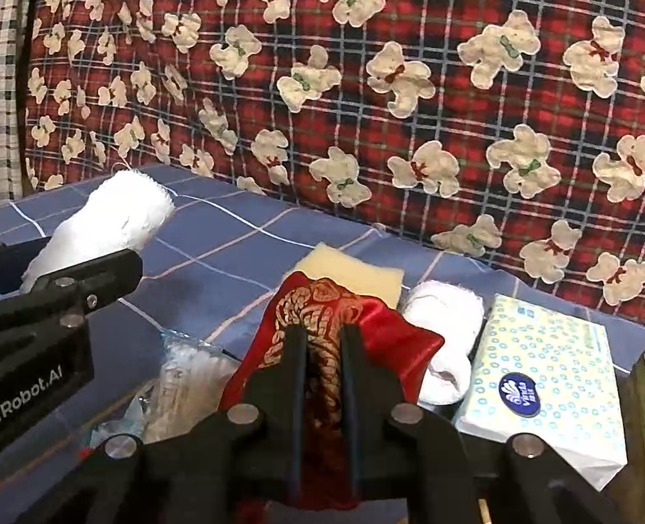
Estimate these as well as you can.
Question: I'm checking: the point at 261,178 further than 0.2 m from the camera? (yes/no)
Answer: yes

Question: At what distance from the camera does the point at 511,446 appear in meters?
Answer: From where the picture was taken, the point at 511,446 is about 0.065 m away.

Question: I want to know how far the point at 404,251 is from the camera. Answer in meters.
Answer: The point at 404,251 lies at roughly 0.411 m from the camera.

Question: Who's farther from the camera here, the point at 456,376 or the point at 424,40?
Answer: Of the point at 456,376 and the point at 424,40, the one sitting further away is the point at 424,40.

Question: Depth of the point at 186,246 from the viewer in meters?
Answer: Measured from the camera, the point at 186,246 is 0.360 m away.

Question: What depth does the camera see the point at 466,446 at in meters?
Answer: The camera depth at the point at 466,446 is 0.071 m.

